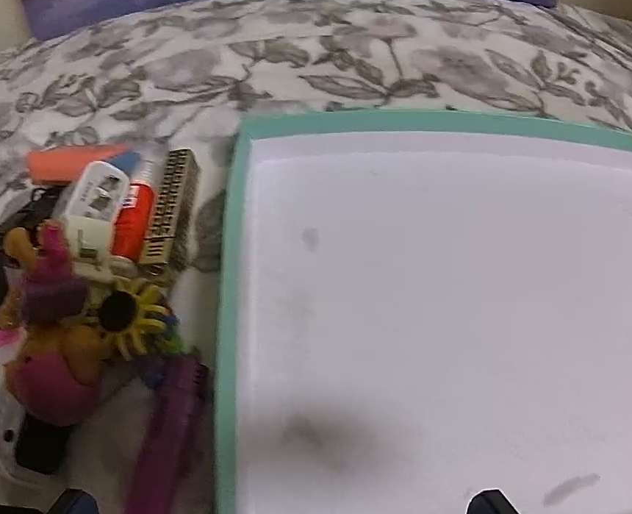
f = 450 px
So how much further back is point x=507, y=253 than point x=170, y=329, then?
38 millimetres

Relative to the camera, is point x=284, y=287 nearer than point x=509, y=22?
yes

the depth at point x=290, y=369?
189 millimetres

Looking at this photo, is point x=400, y=285 or point x=289, y=147 farther from where the picture was taken?
point x=289, y=147

What distance is there between point x=290, y=369 and point x=509, y=22?
394 millimetres

What is the distance between point x=284, y=287 and point x=400, y=285, measured point to point?
55 millimetres

